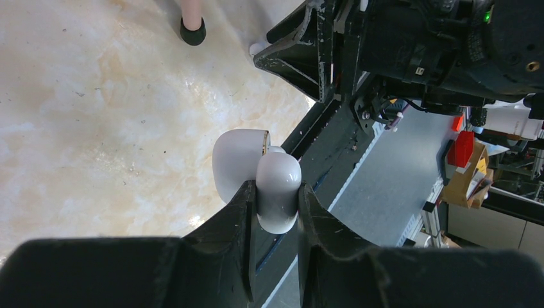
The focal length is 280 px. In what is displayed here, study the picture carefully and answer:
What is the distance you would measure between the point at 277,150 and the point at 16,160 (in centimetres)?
17.2

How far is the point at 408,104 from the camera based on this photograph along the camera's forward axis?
0.53 m

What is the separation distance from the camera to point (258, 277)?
1.186 feet

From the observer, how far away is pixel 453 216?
4324mm

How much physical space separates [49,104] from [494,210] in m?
4.73

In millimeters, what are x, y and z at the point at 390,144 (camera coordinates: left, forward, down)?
(-219, 532, -19)

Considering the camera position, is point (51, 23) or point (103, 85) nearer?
point (51, 23)

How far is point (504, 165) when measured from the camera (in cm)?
512.8

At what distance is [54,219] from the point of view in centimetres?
19.9

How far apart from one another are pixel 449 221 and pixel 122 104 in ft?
17.19

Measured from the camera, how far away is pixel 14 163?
0.18 meters

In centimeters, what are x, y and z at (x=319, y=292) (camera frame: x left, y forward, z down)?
(-1.1, 6.9, 3.5)

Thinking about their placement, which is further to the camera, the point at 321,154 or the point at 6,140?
the point at 321,154

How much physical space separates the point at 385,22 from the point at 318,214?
14.3 cm

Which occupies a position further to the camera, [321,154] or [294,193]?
[321,154]

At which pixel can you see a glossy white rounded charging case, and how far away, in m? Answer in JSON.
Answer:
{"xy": [277, 186], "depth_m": 0.127}

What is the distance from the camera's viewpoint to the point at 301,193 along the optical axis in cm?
12.6

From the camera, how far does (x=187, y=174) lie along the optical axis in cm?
26.3
